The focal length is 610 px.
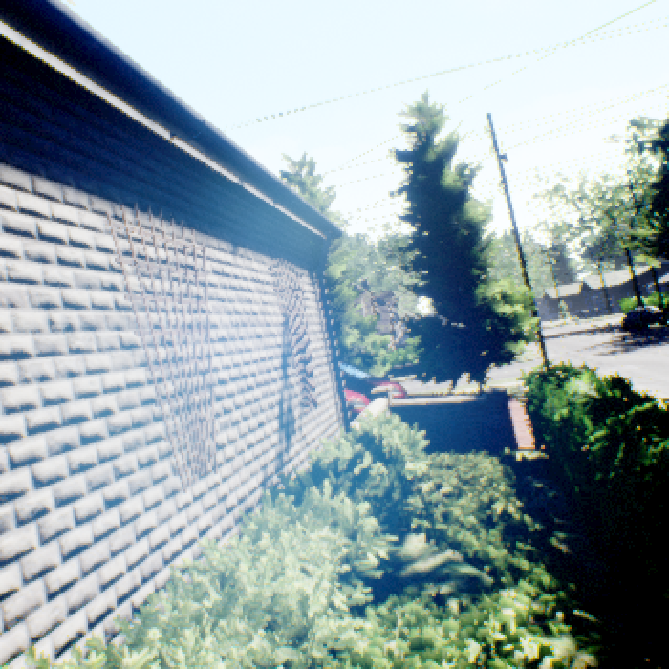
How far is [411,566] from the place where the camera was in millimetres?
5834

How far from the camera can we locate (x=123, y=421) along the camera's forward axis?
3427mm

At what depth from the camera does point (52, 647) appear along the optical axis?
2.64 meters

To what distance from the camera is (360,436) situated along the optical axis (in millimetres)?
7519

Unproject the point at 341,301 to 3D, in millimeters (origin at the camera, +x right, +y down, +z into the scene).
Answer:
(163, -1486, 25293)

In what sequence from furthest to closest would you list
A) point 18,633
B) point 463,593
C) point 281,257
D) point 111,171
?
point 281,257 > point 463,593 > point 111,171 > point 18,633

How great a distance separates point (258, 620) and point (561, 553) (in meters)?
5.05

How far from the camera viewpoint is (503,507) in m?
8.60

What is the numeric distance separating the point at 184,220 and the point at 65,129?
1534 mm

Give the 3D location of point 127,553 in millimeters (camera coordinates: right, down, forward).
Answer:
(-1114, 1143, 3284)

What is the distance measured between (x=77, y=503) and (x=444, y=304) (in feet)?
75.7

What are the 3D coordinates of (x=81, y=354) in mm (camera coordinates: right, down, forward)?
(-1339, 98, 3118)

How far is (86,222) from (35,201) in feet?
1.47

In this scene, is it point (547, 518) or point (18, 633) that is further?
point (547, 518)

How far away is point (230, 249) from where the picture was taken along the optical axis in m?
5.71

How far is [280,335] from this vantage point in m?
6.87

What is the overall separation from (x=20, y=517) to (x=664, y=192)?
10.5 meters

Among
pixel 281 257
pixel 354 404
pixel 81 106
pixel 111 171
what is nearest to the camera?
pixel 81 106

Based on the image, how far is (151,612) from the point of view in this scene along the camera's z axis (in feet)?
8.44

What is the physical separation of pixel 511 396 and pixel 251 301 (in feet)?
63.0

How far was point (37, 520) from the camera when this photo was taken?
2.64 m

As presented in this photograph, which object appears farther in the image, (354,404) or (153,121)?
(354,404)

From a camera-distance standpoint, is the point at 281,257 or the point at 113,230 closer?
the point at 113,230
